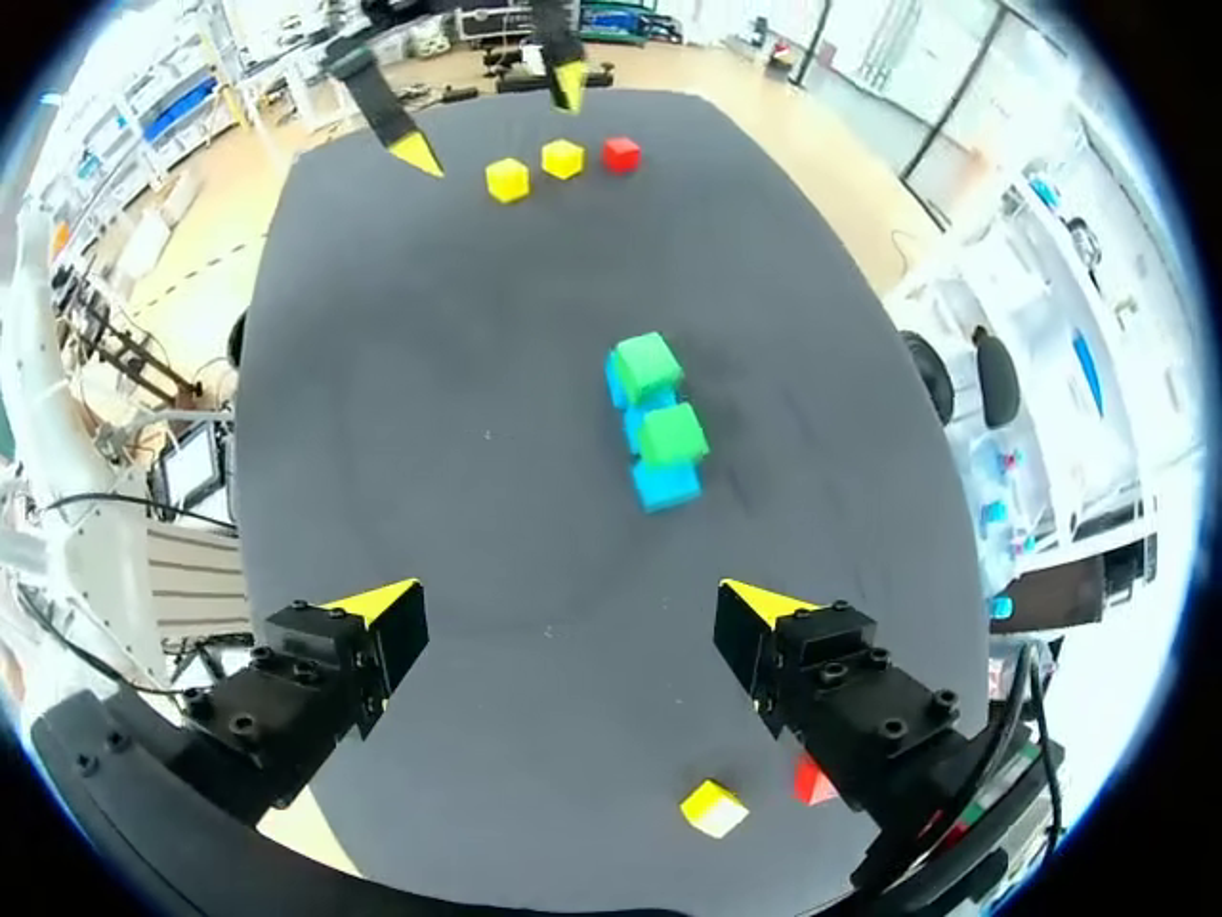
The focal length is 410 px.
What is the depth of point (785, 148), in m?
1.691
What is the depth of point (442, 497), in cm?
25.5
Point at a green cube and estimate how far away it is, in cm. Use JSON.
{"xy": [673, 438], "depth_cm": 21.7}
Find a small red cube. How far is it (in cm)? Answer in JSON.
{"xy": [621, 153], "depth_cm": 35.0}
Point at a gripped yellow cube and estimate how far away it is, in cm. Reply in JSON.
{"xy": [562, 157], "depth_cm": 33.8}
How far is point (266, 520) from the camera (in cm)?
23.4
